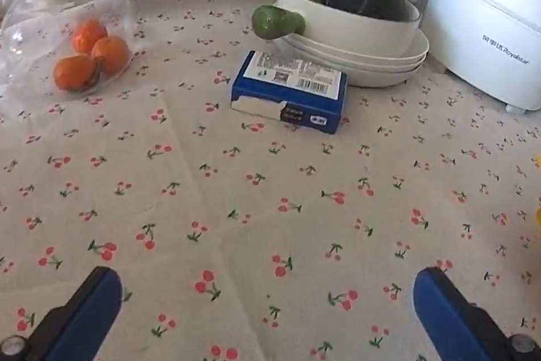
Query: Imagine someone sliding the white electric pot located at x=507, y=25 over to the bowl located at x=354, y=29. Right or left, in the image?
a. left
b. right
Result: a
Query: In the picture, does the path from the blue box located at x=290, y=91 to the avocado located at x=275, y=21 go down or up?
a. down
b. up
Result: b
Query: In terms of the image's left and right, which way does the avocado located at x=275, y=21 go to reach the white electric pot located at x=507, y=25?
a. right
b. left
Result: a
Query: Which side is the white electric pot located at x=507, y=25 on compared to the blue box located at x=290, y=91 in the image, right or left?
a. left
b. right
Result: b
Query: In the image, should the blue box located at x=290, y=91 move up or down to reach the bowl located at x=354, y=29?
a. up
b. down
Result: a
